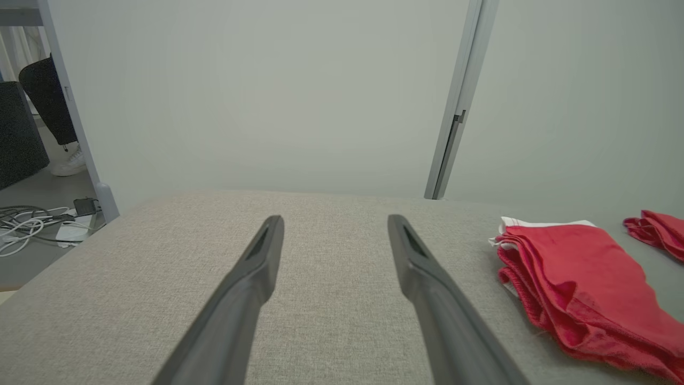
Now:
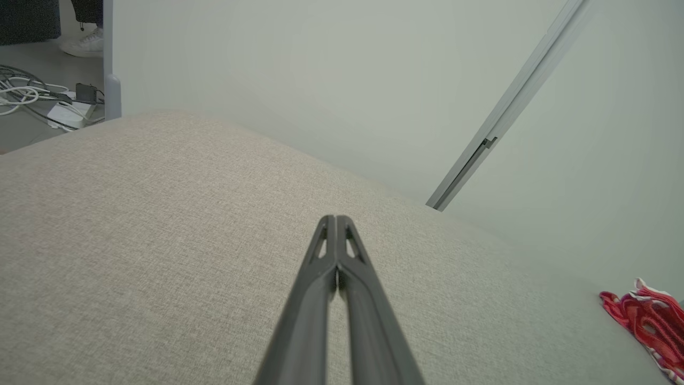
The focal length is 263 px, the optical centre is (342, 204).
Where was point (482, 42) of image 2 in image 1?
[415, 32]
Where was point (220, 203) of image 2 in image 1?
[213, 270]
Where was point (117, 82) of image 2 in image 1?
[106, 187]
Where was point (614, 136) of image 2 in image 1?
[578, 66]
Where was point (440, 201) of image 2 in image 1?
[437, 189]
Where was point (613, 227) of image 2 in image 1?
[616, 151]
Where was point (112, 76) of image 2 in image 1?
[100, 184]
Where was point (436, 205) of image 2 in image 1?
[434, 195]
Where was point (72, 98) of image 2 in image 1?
[74, 215]
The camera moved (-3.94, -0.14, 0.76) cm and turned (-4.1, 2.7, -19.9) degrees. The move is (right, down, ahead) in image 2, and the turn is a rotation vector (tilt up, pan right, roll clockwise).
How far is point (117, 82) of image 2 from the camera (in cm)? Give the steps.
Same point in image 1: (106, 187)
Lens distortion: too large to triangulate
Depth by eye ≈ 69.9 cm
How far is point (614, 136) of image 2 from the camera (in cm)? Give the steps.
Same point in image 1: (578, 66)
Lens distortion: too large to triangulate
Depth by eye ≈ 66.1 cm
